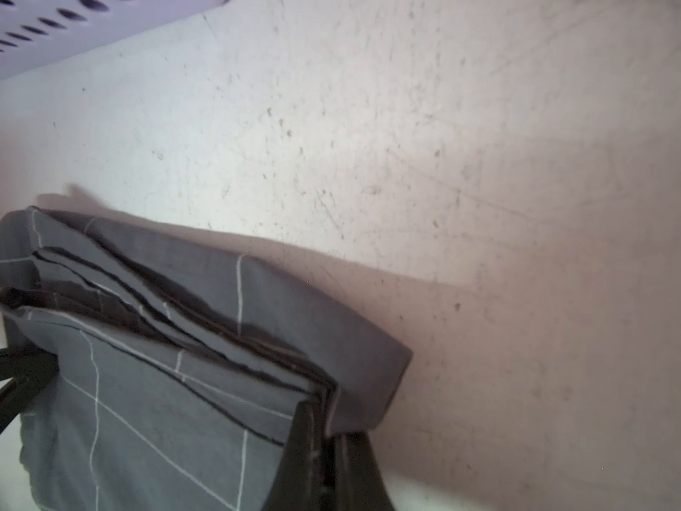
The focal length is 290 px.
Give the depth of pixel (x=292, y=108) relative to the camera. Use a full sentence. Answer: The camera sees pixel (x=292, y=108) at a depth of 3.9 in.
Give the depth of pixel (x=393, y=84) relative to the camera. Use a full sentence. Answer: The camera sees pixel (x=393, y=84) at a depth of 3.4 in.
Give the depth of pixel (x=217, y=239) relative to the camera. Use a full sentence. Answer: The camera sees pixel (x=217, y=239) at a depth of 4.7 in.
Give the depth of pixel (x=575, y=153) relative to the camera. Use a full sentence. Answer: The camera sees pixel (x=575, y=153) at a depth of 2.8 in.
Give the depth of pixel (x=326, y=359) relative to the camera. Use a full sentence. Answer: The camera sees pixel (x=326, y=359) at a depth of 3.6 in.
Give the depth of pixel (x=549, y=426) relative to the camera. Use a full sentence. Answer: The camera sees pixel (x=549, y=426) at a depth of 3.1 in.
